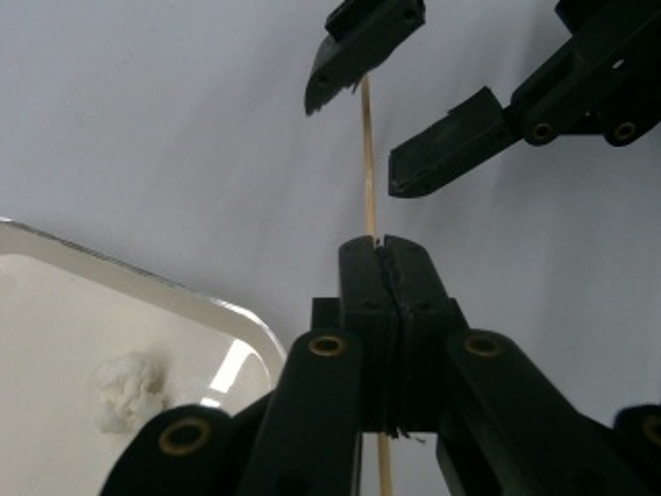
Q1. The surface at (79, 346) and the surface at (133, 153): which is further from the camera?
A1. The surface at (133, 153)

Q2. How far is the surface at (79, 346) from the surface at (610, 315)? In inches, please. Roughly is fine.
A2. Approximately 8 in

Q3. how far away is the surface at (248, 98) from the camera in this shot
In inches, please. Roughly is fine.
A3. Approximately 8 in

